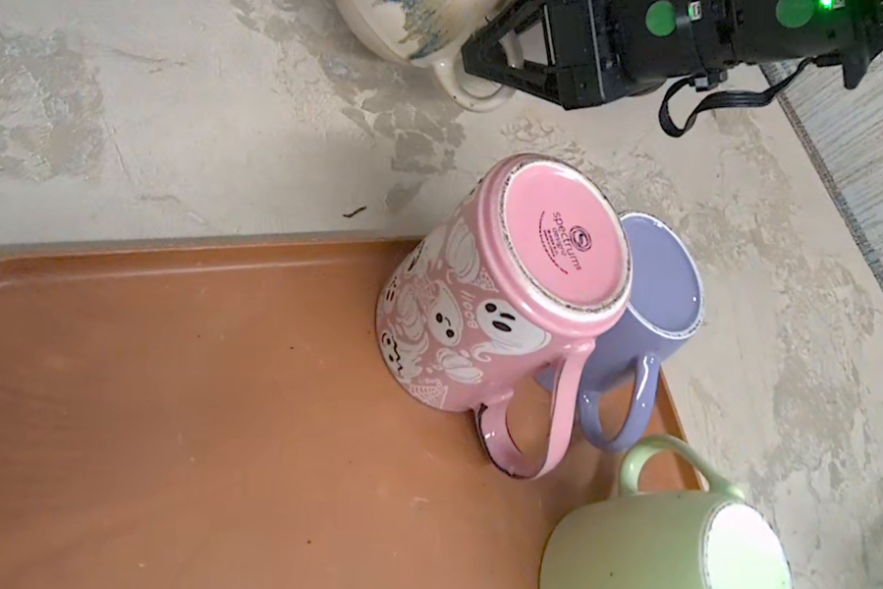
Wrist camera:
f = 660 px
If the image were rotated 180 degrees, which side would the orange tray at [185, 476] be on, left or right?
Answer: right
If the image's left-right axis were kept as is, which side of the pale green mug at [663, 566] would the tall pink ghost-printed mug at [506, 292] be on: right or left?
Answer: left
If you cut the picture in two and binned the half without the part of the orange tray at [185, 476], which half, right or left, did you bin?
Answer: right
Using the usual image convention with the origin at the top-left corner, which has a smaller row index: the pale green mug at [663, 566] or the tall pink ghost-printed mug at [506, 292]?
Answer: the tall pink ghost-printed mug
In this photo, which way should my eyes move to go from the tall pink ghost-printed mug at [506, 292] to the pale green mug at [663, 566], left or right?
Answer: right
